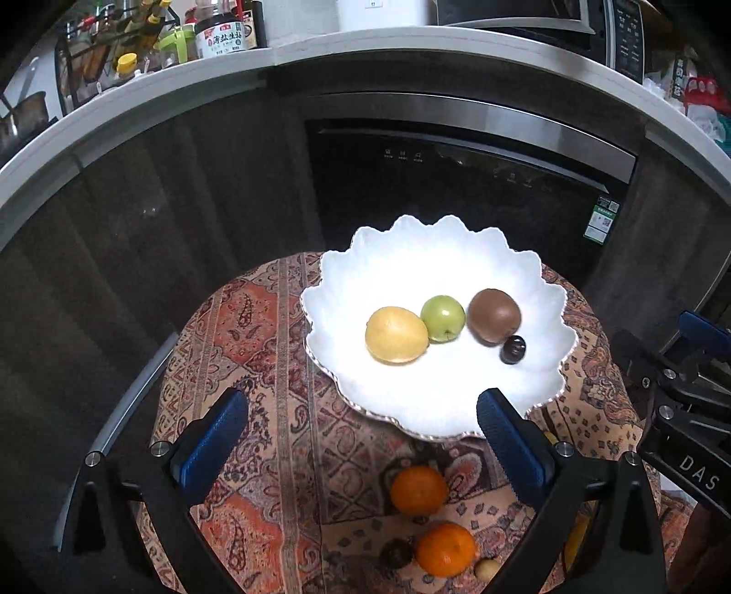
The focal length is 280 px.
Query: How far does the camera sit from pixel <584, 444>?
Result: approximately 20 cm
Query: What depth would a depth sensor at the camera report for pixel <174, 286>?
Result: approximately 39 cm
Query: If you measured from the camera, would pixel <320, 188> or pixel <405, 175> be closer?
Result: pixel <405, 175>
Query: how far apart pixel <584, 444> and pixel <405, 175>
Result: approximately 49 cm
Query: Estimate the camera's range to pixel <346, 252>.
Result: approximately 33 cm
Query: I'm wondering how far pixel <320, 188> is from pixel <351, 344>.
Result: approximately 41 cm
Query: From this vantage point, how far off is pixel <149, 335>?
Result: approximately 36 cm
